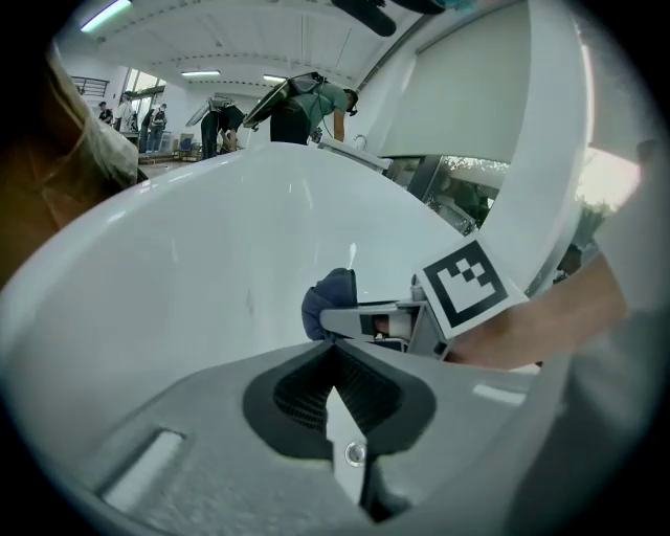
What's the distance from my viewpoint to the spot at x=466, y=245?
102 mm
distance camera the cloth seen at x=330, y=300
194 mm
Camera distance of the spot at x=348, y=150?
903 mm
